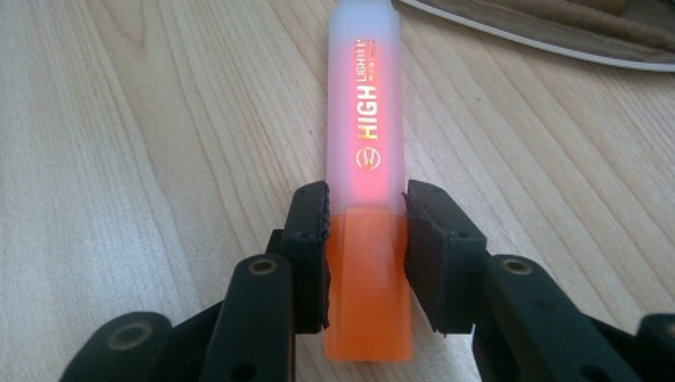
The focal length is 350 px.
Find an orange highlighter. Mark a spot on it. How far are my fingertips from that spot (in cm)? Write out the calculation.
Where the fingertips would meet: at (364, 210), depth ≈ 11.2 cm
Orange highlighter: at (368, 311), depth ≈ 7.8 cm
Ahead = object depth - fingertip depth = 7.8 - 11.2 = -3.4 cm
Right of the fingertips ≈ -0.2 cm
Down from the fingertips ≈ 2.1 cm
Total distance = √(ahead² + right² + down²) = √((-3.4)² + (-0.2)² + 2.1²) = 4.0 cm
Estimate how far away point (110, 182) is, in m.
0.119
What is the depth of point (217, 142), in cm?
12.3
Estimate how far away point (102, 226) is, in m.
0.115
